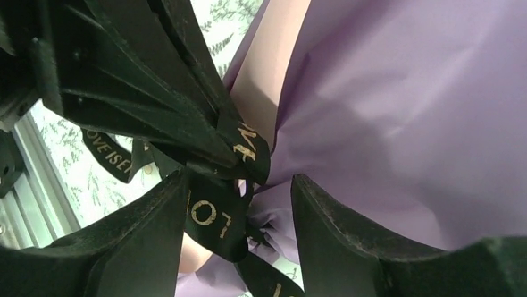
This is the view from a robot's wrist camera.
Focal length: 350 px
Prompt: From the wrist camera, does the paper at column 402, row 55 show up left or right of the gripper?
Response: Right

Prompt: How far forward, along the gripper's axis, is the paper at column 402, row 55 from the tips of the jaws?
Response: 4.3 cm

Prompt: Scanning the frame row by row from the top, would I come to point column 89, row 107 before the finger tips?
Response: Yes

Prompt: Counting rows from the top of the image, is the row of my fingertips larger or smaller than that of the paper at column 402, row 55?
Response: Larger

